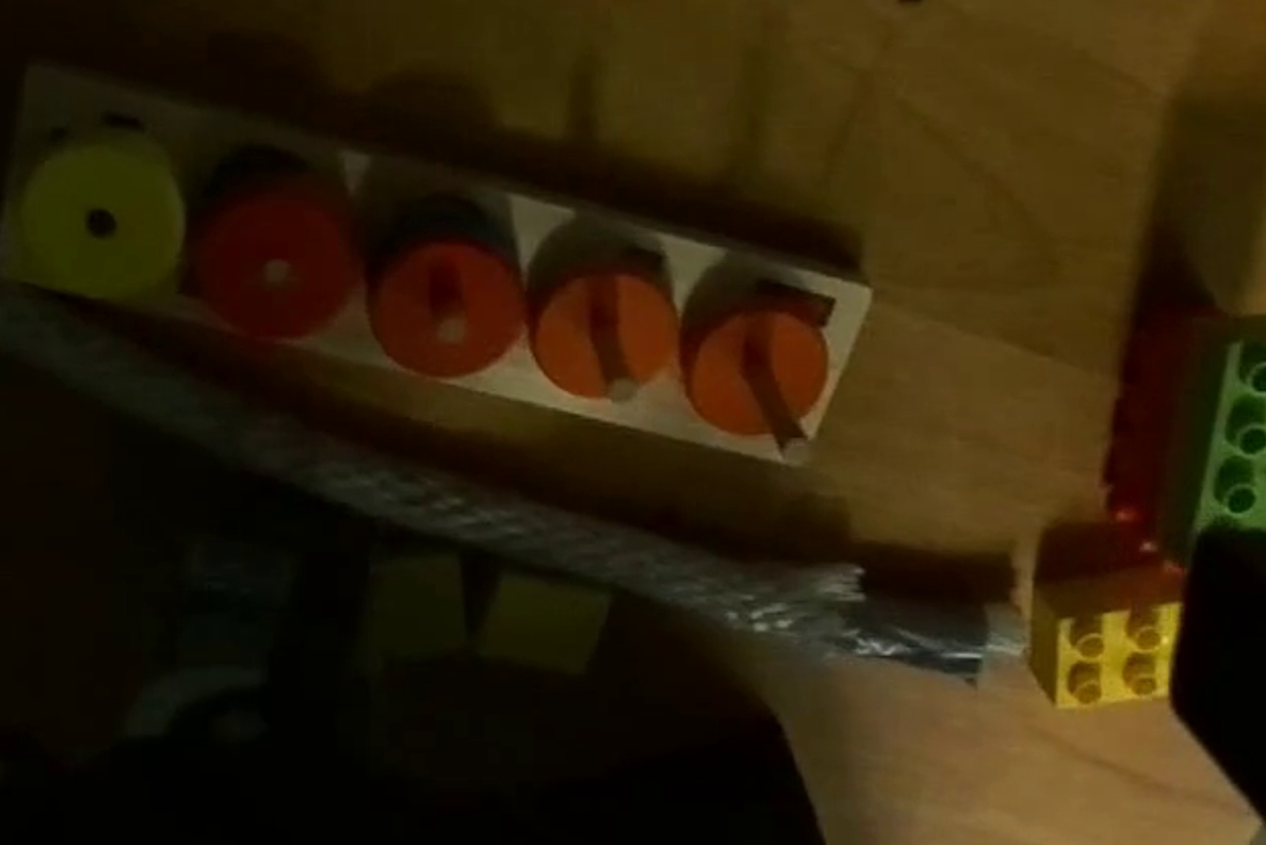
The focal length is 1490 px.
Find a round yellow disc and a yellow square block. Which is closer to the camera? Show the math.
Round yellow disc: pixel (98, 196), depth ≈ 33.8 cm
Yellow square block: pixel (1102, 634), depth ≈ 41.9 cm
Comparison: 33.8 < 41.9
Answer: round yellow disc
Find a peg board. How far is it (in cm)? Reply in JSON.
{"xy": [558, 227], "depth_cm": 36.9}
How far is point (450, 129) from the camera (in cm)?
36.9
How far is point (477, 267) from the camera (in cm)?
35.0
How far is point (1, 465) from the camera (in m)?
0.40
